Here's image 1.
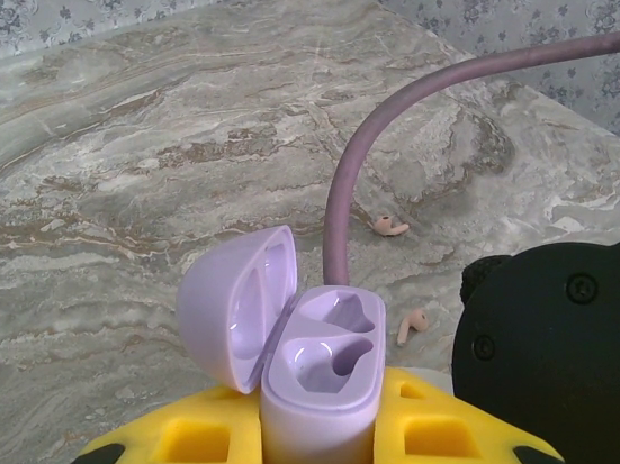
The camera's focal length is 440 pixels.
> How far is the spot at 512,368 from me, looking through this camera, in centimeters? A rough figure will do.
10 cm
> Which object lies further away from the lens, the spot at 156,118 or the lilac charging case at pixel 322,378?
the spot at 156,118
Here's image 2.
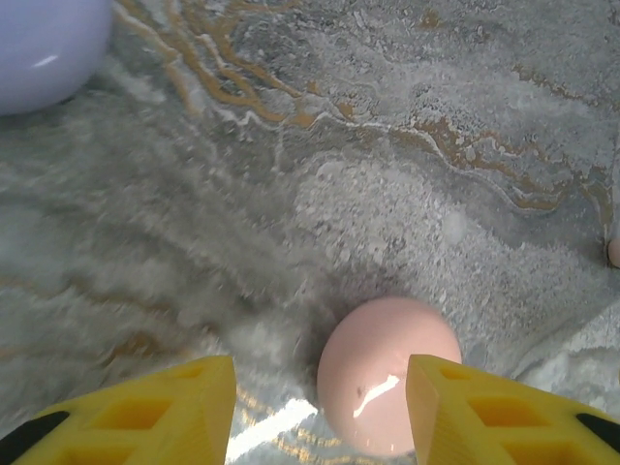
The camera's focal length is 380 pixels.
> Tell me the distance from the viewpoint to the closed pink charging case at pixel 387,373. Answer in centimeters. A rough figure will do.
11 cm
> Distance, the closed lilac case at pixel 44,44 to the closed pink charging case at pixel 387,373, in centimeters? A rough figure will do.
11 cm
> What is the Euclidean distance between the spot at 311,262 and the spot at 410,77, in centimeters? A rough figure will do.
7 cm
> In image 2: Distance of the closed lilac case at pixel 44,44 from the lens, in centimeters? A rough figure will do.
7 cm
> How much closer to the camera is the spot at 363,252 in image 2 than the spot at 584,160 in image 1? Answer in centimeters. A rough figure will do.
39 cm
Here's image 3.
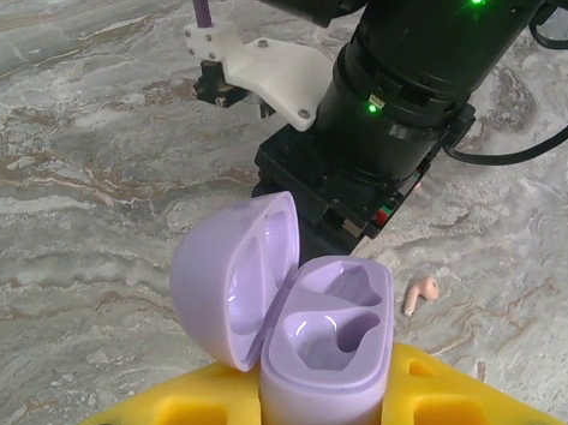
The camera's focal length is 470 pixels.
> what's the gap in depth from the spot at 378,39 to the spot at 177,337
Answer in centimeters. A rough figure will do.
9 cm
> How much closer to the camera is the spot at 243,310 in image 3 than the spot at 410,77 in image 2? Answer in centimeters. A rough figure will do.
5 cm
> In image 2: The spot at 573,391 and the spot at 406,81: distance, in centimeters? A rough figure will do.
17 cm
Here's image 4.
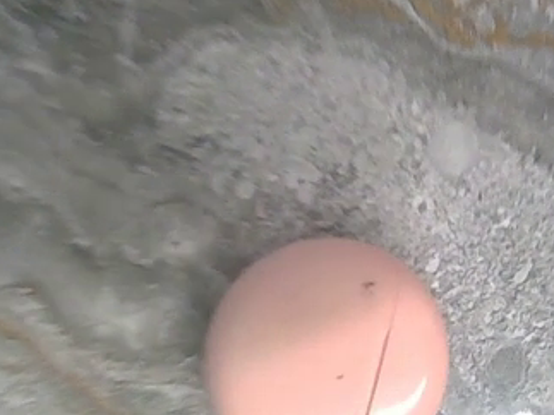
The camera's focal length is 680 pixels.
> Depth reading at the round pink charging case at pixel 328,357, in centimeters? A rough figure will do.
13 cm
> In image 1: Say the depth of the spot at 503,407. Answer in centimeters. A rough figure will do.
10 cm
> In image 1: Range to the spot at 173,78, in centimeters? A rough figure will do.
47 cm
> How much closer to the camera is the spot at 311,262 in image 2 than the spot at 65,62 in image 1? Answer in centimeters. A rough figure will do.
33 cm
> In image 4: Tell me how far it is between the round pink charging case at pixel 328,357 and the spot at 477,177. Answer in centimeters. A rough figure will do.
6 cm
